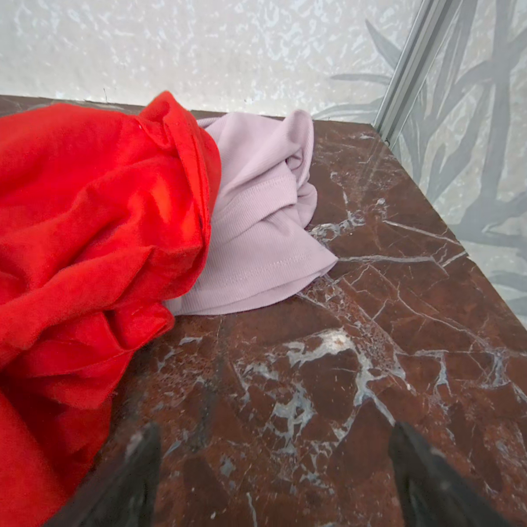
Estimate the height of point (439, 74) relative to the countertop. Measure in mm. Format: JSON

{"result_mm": 79}

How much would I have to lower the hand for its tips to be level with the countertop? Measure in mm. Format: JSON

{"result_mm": 85}

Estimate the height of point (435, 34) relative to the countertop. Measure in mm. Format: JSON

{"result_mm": 113}

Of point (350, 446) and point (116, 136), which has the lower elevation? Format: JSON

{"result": "point (350, 446)"}

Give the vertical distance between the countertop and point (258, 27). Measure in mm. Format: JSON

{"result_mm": 84}

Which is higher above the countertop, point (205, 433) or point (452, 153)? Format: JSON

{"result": "point (452, 153)"}

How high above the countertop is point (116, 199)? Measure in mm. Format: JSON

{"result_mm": 77}

